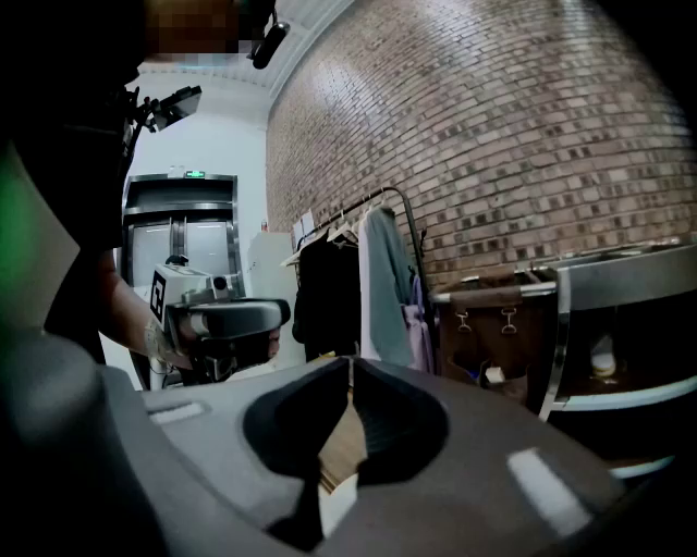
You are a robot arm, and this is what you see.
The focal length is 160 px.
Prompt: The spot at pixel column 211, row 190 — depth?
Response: Roughly 2.18 m from the viewpoint.

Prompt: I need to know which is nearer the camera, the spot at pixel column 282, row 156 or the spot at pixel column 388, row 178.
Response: Pretty sure it's the spot at pixel column 388, row 178.

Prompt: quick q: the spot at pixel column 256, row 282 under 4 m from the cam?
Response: Yes

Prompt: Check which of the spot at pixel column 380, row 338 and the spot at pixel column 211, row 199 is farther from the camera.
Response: The spot at pixel column 211, row 199 is the more distant one.

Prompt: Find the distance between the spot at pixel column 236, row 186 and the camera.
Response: Somewhere near 2.38 m.

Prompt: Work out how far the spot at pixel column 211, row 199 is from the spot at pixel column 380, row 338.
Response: Close to 3.36 m.

